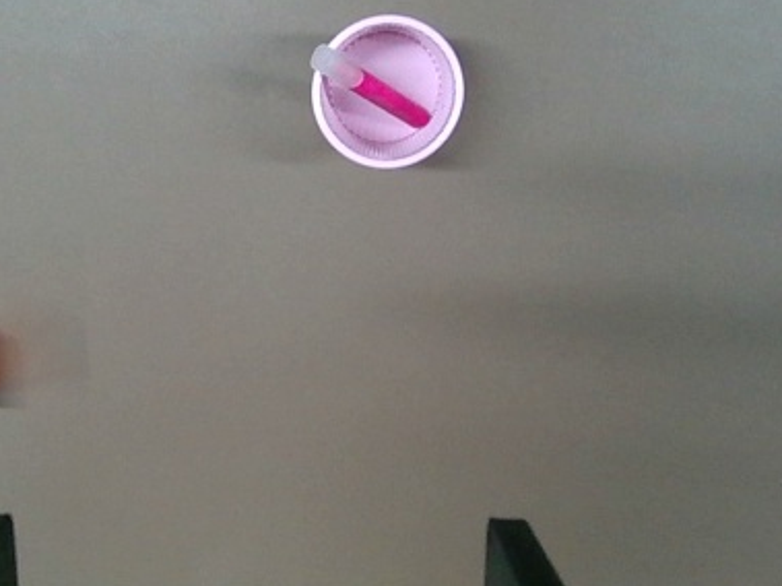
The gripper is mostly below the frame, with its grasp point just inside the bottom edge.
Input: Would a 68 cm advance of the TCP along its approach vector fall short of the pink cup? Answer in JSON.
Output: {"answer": false}
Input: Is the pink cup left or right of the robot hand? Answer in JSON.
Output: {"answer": "right"}
